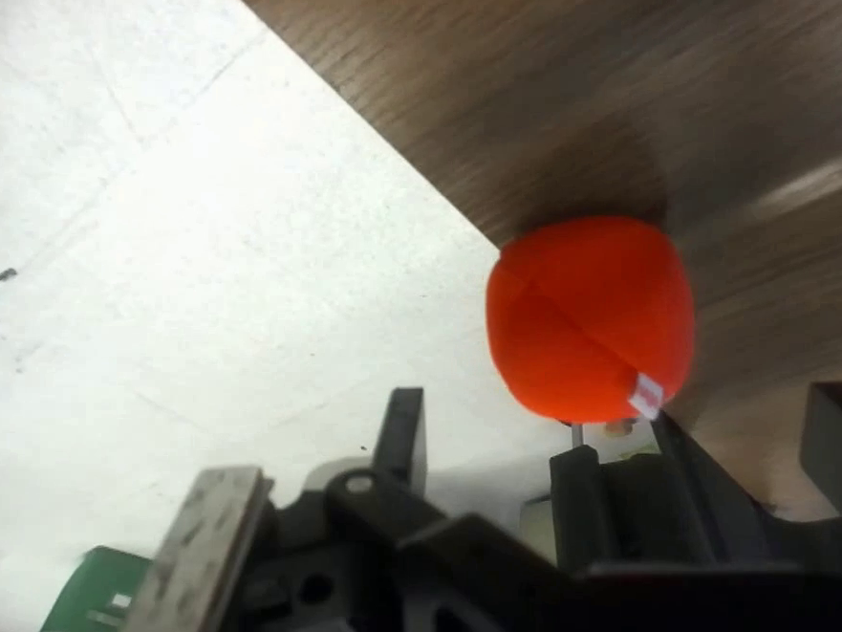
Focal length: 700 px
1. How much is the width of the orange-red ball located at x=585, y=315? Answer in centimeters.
4.9 centimeters or so.
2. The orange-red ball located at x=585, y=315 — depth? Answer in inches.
Around 6.0 inches.
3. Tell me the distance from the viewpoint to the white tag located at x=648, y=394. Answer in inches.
6.2 inches.
